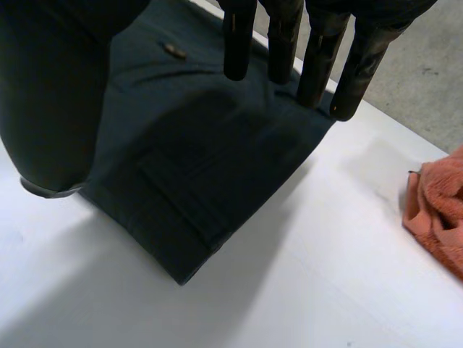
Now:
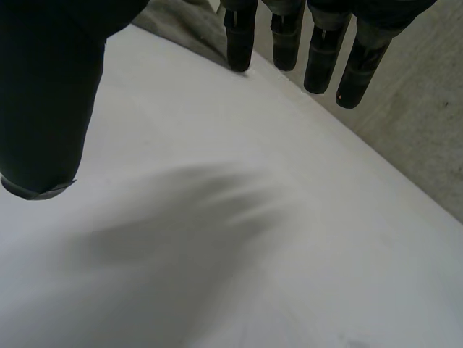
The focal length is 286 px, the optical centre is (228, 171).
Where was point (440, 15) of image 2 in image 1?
out of view
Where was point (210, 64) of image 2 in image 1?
out of view
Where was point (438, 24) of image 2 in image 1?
out of view
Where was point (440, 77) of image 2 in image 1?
out of view
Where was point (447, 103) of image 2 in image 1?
out of view
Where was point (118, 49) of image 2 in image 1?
out of view
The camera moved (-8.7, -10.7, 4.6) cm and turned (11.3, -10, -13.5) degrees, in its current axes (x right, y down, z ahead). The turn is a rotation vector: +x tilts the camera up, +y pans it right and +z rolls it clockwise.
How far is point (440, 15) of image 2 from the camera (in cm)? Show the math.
Match in image 1: out of view, so can't triangulate
Depth: about 54.1 cm
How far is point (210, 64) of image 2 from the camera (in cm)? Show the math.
Match in image 1: out of view, so can't triangulate
Depth: about 48.3 cm
